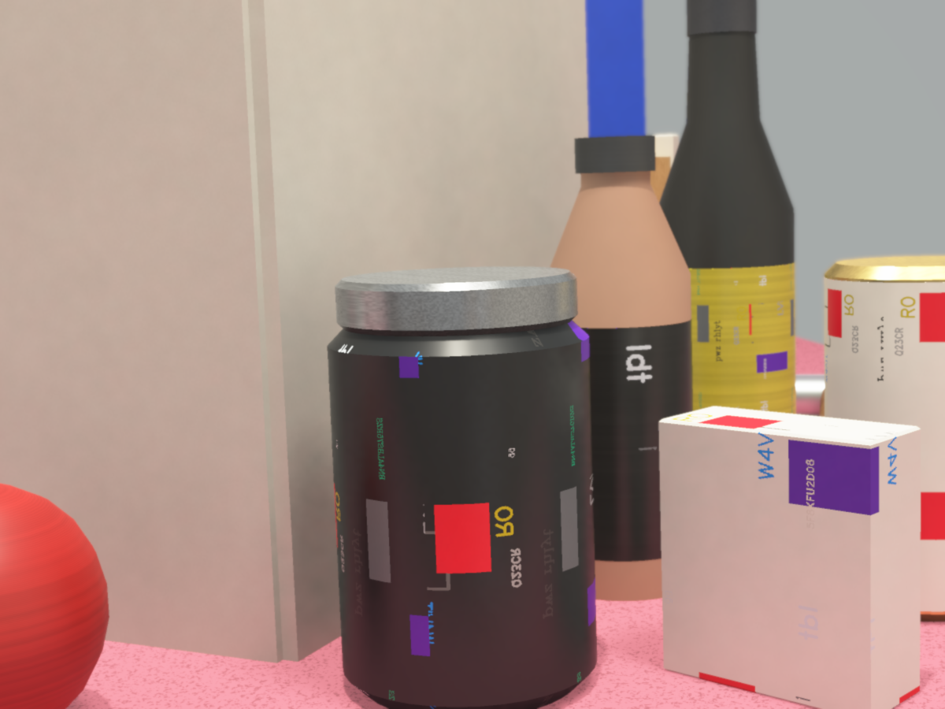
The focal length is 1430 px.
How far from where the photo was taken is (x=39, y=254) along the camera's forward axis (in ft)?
1.621

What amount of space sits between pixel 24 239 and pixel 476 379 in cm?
18.9

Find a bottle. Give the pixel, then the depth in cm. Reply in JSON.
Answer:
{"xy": [628, 350], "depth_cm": 51.6}

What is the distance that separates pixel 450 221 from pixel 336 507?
17.2cm

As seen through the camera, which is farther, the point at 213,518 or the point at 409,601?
the point at 213,518

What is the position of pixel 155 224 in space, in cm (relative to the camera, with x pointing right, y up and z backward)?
(-10.4, 4.3, -47.2)

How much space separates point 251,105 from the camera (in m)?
0.453

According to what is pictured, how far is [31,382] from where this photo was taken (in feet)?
1.650

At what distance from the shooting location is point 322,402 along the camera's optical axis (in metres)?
0.485

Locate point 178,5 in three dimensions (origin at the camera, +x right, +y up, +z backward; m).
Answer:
(-0.094, 0.111, -0.457)

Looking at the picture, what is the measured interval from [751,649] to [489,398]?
0.371 ft

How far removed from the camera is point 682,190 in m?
0.611

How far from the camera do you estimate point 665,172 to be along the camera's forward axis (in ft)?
2.915

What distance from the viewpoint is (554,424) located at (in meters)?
0.412

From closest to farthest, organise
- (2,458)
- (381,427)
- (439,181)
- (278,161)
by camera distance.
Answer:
(381,427), (278,161), (2,458), (439,181)

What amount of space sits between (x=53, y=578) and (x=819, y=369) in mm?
812

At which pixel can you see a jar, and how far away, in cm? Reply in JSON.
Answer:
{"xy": [463, 487], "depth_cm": 40.4}

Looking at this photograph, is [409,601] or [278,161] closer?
[409,601]

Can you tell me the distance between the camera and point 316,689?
1.467ft
